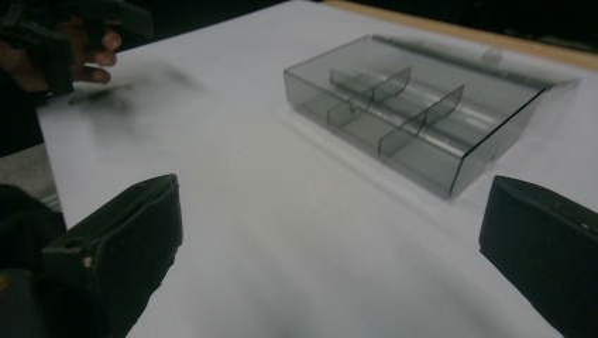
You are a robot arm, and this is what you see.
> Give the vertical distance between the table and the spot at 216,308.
It's 0.0 inches up.
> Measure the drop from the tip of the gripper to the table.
The tips are 3.6 inches up.
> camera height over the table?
The camera is at 6.9 inches.
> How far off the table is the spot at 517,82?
It's 1.6 inches up.
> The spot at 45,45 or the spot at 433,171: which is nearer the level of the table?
It's the spot at 433,171.
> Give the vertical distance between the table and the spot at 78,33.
It's 3.0 inches up.
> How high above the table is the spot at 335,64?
It's 1.1 inches up.
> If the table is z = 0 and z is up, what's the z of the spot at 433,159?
It's 1.3 inches up.
